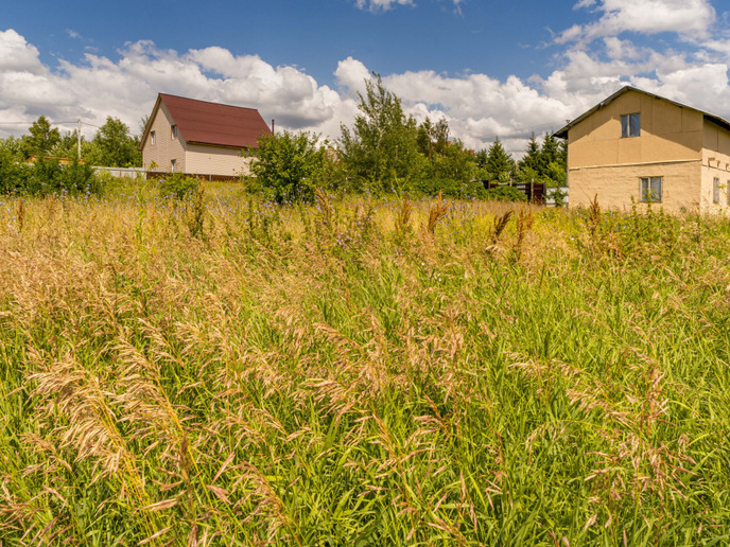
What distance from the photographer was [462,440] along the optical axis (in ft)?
6.06

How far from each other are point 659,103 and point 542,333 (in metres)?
24.2

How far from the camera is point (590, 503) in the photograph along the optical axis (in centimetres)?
154

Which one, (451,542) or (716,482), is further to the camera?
(716,482)

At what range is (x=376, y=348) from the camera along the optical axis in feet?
6.84

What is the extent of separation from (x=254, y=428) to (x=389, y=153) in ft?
61.2

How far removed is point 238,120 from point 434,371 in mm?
41447

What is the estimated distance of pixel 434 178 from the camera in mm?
22754

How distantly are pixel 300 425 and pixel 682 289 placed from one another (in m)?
3.26

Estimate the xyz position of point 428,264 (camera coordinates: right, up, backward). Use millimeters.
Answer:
(520, 100, -4088)

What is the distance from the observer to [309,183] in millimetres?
11571

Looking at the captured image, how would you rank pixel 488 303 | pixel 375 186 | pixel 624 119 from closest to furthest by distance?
pixel 488 303 → pixel 375 186 → pixel 624 119

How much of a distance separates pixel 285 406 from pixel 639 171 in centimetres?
2570

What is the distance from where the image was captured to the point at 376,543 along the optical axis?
1.74m

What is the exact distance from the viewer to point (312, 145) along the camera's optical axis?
12.6 m

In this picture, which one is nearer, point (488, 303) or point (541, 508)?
point (541, 508)

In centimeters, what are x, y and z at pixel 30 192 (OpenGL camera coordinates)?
(-987, 249, -1476)

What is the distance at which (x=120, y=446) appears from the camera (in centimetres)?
156

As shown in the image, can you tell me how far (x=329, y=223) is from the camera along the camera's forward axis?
18.5 ft

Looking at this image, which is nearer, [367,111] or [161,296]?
[161,296]

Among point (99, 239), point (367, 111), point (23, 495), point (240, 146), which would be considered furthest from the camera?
point (240, 146)

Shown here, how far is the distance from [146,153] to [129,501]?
147 feet

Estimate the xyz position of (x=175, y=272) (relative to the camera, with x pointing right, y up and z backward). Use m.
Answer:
(-1.44, 0.03, -3.86)
